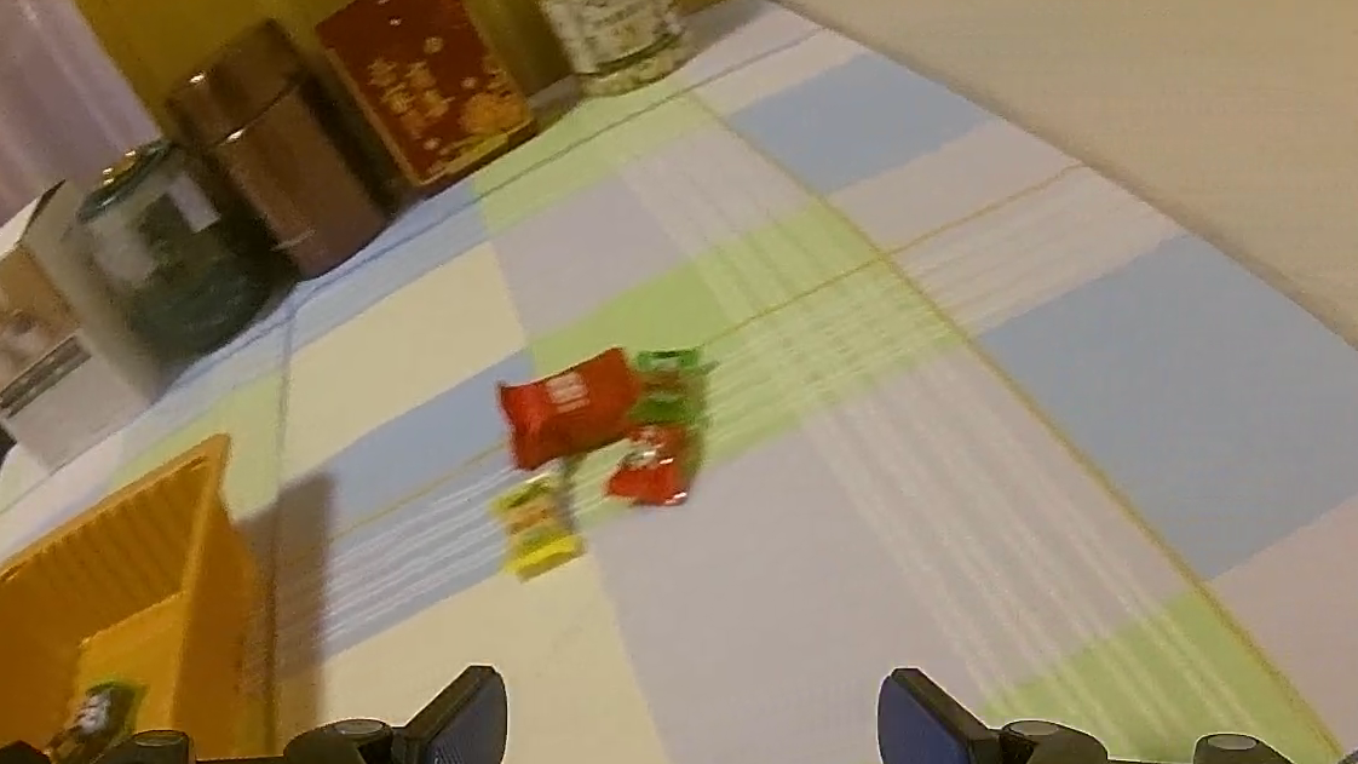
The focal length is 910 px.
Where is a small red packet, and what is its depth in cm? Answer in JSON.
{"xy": [576, 409], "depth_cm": 38.5}
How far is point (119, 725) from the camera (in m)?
0.388
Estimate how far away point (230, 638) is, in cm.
37.6
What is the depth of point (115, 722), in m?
0.388
